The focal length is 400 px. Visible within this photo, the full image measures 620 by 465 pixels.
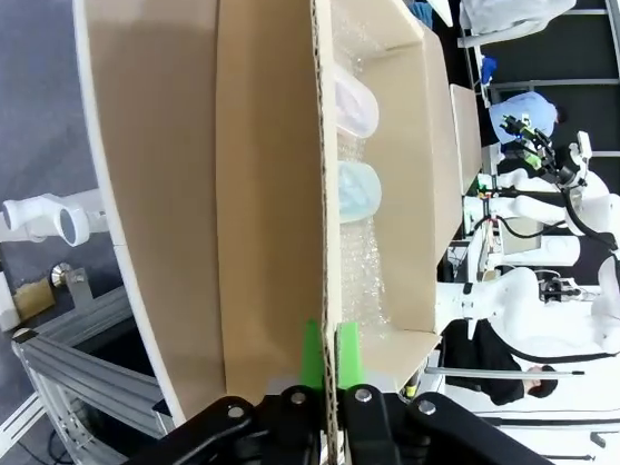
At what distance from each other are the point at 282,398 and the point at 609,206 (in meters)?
1.01

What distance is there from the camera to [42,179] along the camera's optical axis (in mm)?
951

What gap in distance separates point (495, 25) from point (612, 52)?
2.38 metres

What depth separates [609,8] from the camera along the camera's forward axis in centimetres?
324.7

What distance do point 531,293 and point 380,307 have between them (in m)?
0.82

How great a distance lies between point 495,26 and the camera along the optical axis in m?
2.60

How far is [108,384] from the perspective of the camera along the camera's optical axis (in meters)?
0.52

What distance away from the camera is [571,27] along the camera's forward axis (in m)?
3.64

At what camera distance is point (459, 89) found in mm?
2284

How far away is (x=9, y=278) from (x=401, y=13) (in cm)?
108.0

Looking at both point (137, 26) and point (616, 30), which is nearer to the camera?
point (137, 26)

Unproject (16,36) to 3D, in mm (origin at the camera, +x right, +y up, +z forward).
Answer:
(-832, 560, 822)

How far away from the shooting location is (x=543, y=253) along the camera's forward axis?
13.449ft

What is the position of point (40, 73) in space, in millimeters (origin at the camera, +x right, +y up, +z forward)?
(-776, 460, 915)

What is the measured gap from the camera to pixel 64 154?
1.00m

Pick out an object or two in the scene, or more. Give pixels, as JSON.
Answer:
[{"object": "green case", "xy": [358, 188]}, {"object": "pink case", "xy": [354, 100]}]

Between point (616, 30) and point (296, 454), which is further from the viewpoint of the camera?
point (616, 30)

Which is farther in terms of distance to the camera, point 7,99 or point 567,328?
point 567,328
